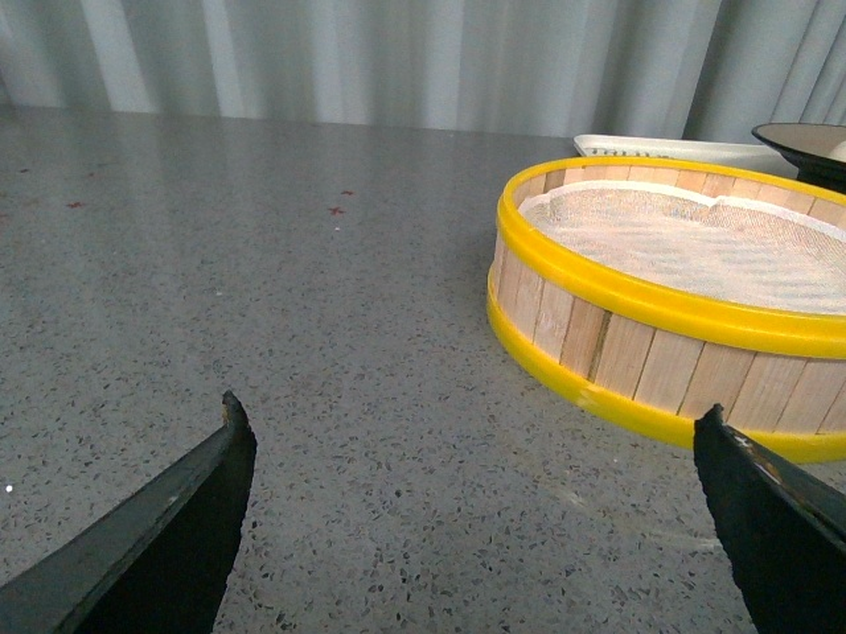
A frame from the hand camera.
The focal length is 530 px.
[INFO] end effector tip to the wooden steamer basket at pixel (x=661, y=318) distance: 127 mm
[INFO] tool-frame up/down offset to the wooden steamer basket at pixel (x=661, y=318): down by 27 mm
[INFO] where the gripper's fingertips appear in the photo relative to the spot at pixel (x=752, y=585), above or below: above
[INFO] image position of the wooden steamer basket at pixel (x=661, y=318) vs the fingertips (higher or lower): higher
